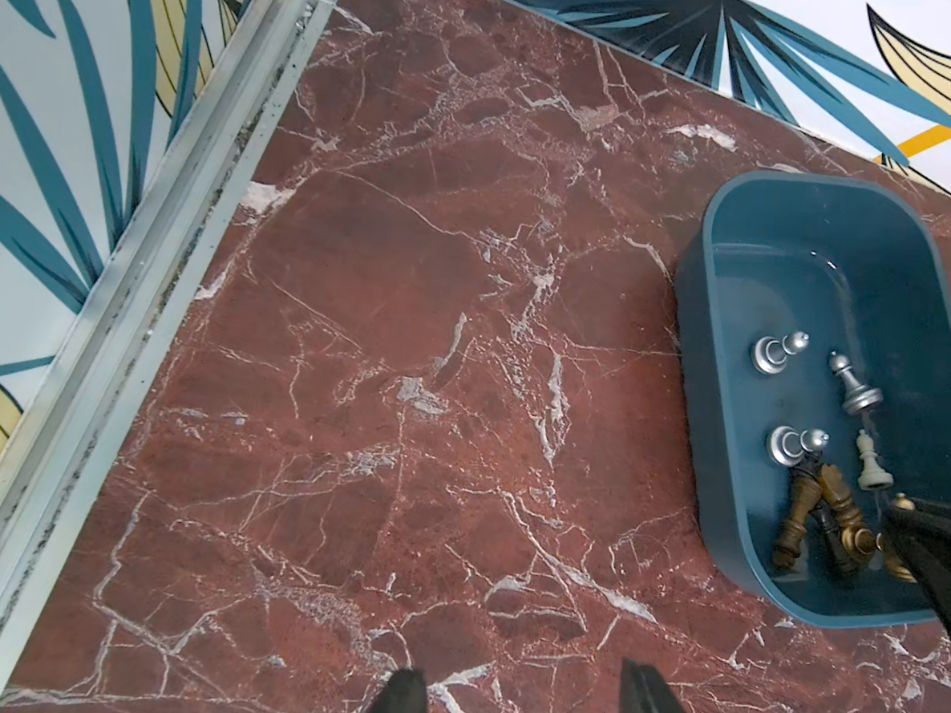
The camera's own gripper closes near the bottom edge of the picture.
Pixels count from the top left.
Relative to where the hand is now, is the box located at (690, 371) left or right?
Right.
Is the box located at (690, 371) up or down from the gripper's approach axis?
Down.
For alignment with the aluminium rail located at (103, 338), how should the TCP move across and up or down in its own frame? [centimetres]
Left 25 cm / down 4 cm.
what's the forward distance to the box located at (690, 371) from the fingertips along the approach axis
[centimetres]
24 cm.
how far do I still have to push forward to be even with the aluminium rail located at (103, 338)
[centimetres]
24 cm.
